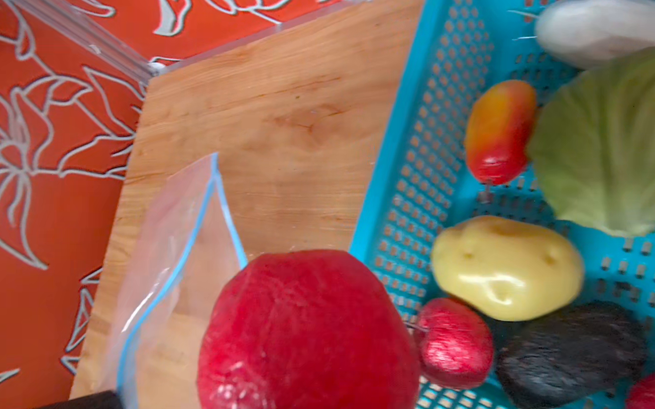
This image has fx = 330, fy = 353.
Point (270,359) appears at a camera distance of 70 millimetres.
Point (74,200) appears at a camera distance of 603 millimetres.
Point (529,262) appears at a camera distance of 222 millimetres.
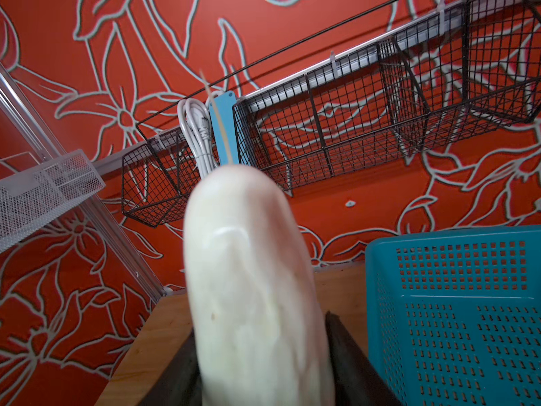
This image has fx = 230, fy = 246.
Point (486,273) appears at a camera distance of 365 millimetres.
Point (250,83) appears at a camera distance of 409 millimetres.
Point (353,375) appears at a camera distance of 66 millimetres.
